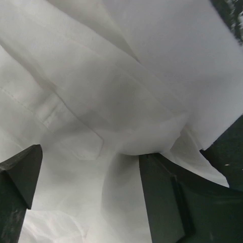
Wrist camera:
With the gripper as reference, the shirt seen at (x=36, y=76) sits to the left.
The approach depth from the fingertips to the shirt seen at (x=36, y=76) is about 2.9cm.
